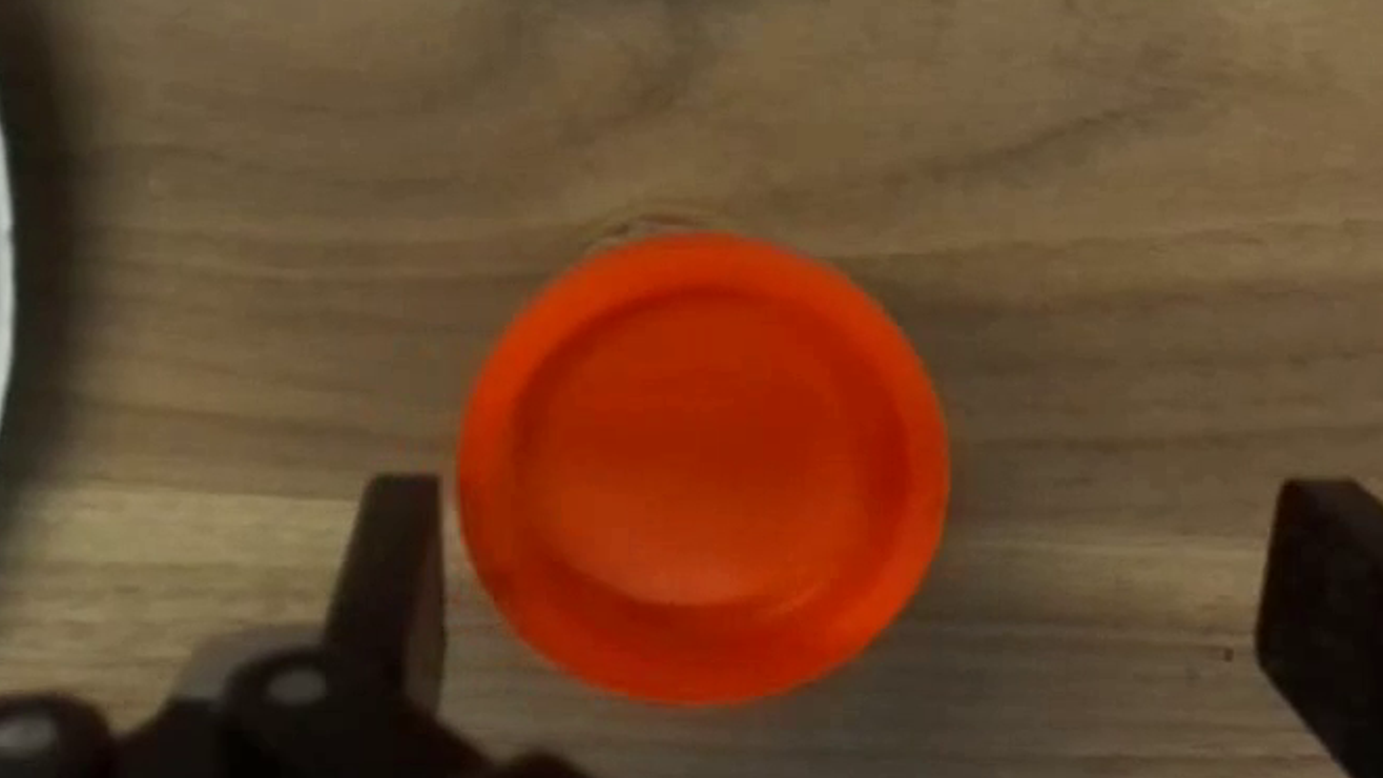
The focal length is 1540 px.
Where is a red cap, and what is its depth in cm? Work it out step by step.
Pixel: (705, 469)
Edges: (459, 468), (948, 468)
Size in pixels = 948 - 459 = 489 px
Actual size ~ 5.1 cm
Depth = focal length * actual size / size in pixels = 1540 * 5.1 / 489 = 16.1 cm
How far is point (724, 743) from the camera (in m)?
0.23
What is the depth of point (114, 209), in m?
0.21
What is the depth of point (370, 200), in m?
0.21
